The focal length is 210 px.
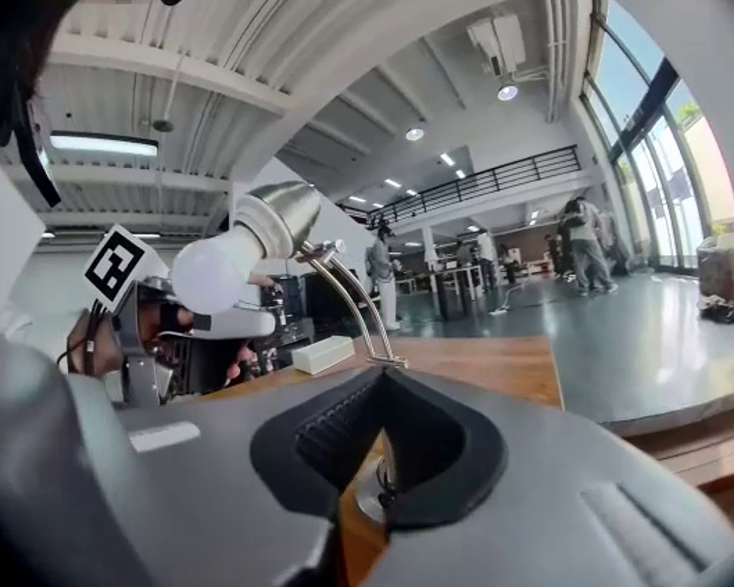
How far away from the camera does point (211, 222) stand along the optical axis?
11.799 ft

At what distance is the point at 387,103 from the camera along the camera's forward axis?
189.46 inches

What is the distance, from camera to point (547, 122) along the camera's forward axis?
134.87 inches

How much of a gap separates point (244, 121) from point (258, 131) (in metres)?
0.186

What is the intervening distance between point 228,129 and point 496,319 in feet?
13.021

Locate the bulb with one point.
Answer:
[212,272]

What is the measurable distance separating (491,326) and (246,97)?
345.4 centimetres

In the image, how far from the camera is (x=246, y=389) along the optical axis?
0.709 m

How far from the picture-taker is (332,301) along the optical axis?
3.411m

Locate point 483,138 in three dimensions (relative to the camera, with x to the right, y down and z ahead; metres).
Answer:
(3.512, -4.710, 4.751)

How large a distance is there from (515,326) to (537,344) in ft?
5.825

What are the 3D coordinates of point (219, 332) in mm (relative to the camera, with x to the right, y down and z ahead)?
(-128, 36, 167)

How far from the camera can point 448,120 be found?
5.120 meters

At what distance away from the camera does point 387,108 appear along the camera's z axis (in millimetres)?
5033

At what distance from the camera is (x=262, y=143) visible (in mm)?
1764

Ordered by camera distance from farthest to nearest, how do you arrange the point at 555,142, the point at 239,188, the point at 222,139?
the point at 555,142, the point at 239,188, the point at 222,139

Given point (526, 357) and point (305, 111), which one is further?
point (305, 111)

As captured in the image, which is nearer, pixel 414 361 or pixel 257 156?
pixel 414 361
